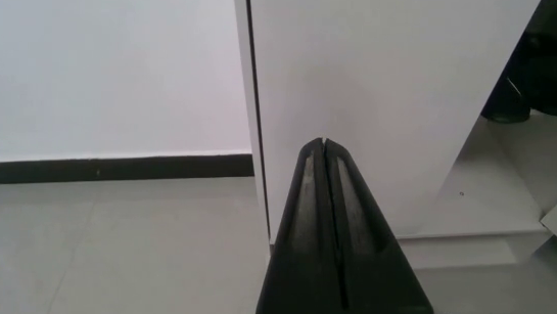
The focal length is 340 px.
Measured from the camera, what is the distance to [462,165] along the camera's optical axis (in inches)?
20.99

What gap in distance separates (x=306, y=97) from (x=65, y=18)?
39.6cm

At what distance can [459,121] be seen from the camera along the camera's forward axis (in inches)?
11.83

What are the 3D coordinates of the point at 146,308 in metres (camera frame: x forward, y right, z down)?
(0.526, -0.207, 0.238)

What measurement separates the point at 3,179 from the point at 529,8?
2.798 feet

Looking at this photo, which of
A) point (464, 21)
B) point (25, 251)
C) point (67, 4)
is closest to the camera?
point (464, 21)

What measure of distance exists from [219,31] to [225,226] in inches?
13.00

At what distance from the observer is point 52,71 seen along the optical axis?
0.53m

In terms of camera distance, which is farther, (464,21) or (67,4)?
(67,4)

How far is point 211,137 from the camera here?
615 mm

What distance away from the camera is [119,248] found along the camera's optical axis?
23.32 inches

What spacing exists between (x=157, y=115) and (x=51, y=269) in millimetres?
316

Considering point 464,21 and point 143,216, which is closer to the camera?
point 464,21

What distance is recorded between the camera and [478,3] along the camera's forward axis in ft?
0.74

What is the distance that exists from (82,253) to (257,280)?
310mm

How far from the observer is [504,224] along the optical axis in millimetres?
464

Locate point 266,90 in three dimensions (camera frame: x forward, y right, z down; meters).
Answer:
(0.272, -0.010, -0.054)

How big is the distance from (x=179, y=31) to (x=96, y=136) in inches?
10.52

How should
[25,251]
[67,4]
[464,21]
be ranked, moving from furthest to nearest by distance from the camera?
[25,251] → [67,4] → [464,21]

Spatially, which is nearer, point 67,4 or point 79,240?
point 67,4

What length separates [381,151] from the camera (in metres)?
0.33

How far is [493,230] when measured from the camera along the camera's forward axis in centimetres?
45.9

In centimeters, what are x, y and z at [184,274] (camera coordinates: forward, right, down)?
(55.8, -15.7, 19.6)
